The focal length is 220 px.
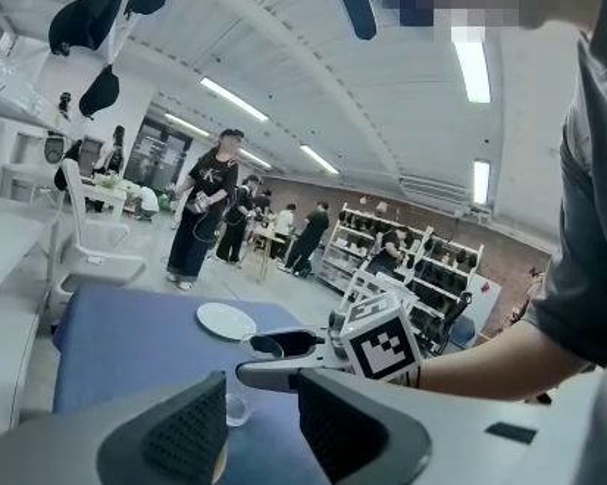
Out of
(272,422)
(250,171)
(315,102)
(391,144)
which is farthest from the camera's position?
(250,171)

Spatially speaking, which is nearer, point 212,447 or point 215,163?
point 212,447

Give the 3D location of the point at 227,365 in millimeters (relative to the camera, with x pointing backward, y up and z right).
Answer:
(-356, -228, -135)

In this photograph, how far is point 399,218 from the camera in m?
4.580

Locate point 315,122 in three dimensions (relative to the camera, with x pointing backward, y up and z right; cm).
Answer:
(-375.7, 212.0, 26.3)

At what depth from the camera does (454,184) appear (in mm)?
3742

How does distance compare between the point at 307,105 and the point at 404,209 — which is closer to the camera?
the point at 307,105

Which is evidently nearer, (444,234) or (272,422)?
(272,422)

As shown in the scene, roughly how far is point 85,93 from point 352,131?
3.678 metres

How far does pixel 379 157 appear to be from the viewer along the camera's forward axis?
382.5 cm

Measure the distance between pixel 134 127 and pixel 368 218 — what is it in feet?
17.271

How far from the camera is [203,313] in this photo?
479 mm

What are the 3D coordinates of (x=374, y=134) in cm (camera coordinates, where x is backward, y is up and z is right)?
(-338.9, 170.2, 115.2)

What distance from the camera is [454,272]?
357.9cm

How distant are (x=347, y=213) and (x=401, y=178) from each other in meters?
1.388

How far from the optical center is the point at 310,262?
5327 millimetres

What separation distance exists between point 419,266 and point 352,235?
1.574 m

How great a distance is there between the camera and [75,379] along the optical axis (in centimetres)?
15.5

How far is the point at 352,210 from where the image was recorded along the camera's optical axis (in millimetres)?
5049

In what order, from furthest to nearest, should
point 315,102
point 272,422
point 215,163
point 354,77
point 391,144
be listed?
1. point 391,144
2. point 315,102
3. point 354,77
4. point 215,163
5. point 272,422

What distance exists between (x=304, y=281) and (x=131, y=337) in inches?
172.68

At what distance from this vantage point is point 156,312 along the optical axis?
15.55 inches

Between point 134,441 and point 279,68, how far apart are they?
345.6 cm
